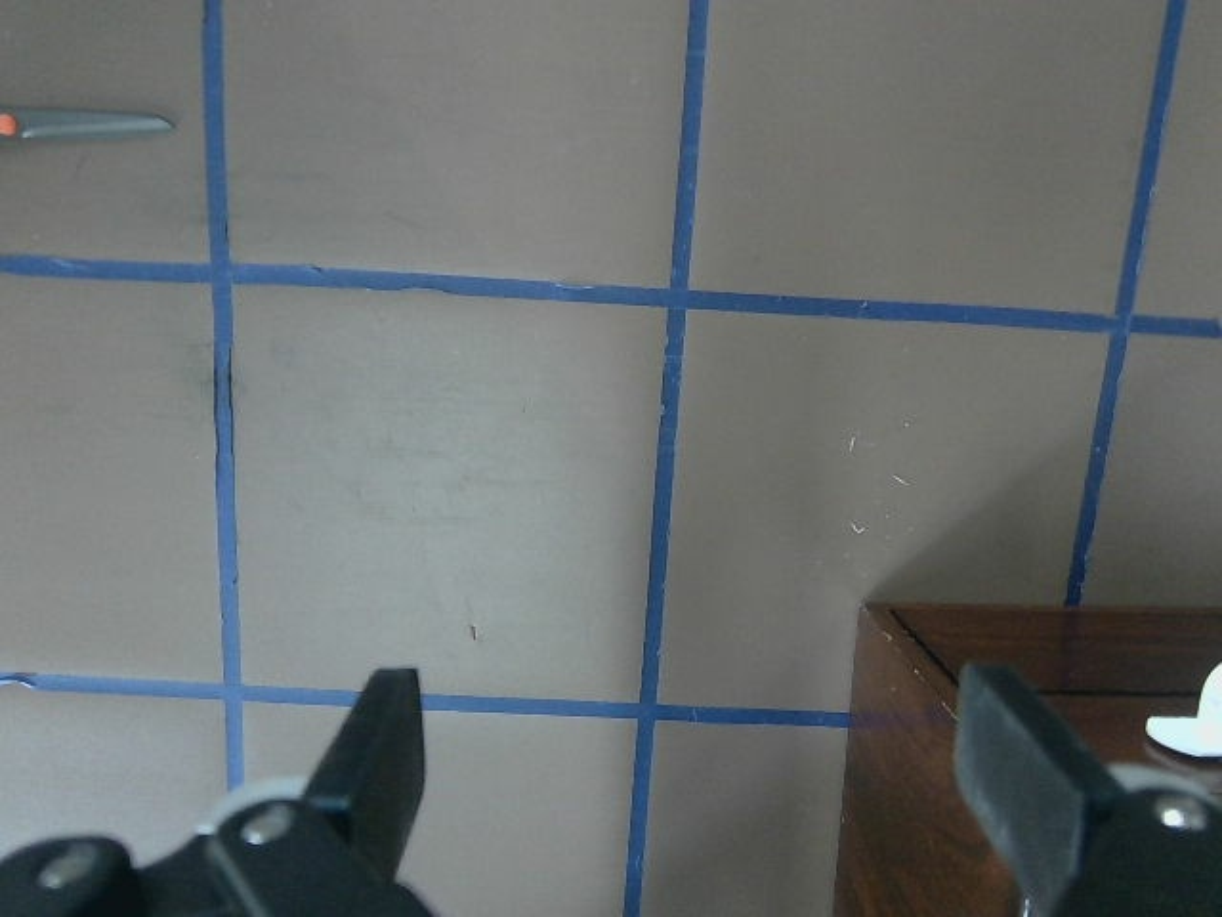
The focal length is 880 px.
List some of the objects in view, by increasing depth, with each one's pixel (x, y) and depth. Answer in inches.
brown wooden box: [909, 845]; 16.1 in
scissors: [16, 123]; 17.3 in

